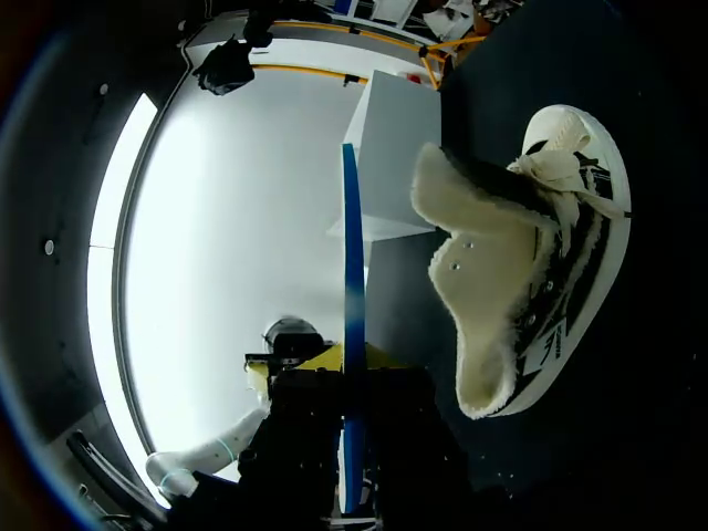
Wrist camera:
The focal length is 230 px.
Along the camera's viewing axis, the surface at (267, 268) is 1.46 m out.
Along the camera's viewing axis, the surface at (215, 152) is 1.35 m out.
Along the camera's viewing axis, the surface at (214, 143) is 1.35 m out.
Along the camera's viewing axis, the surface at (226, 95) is 1.36 m out.
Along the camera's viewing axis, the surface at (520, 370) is 0.10 m out.
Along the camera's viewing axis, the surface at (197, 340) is 1.32 m out.
